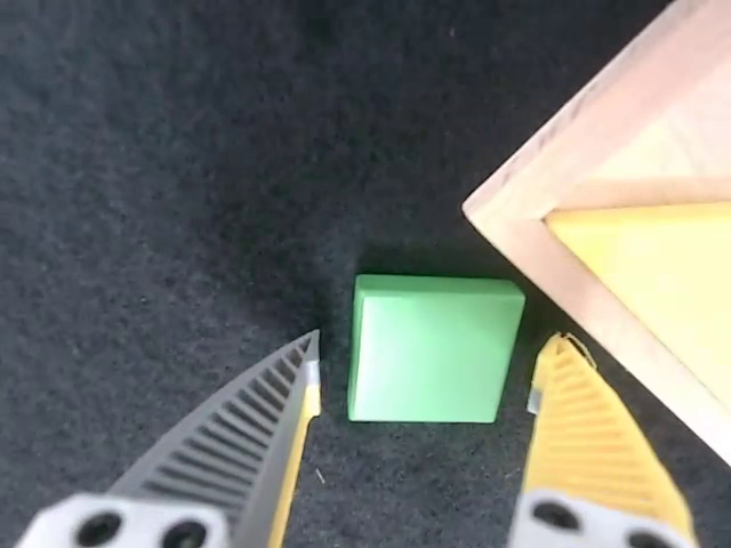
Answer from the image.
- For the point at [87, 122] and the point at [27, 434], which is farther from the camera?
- That's the point at [27, 434].
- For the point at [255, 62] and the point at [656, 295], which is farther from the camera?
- That's the point at [656, 295].
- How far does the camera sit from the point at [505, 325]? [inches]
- About 4.3 in.
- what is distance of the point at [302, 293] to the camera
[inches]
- Around 4.4 in.
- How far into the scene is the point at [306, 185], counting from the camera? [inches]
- The depth is 3.9 in.
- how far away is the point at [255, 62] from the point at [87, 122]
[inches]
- Roughly 1.2 in in a straight line.
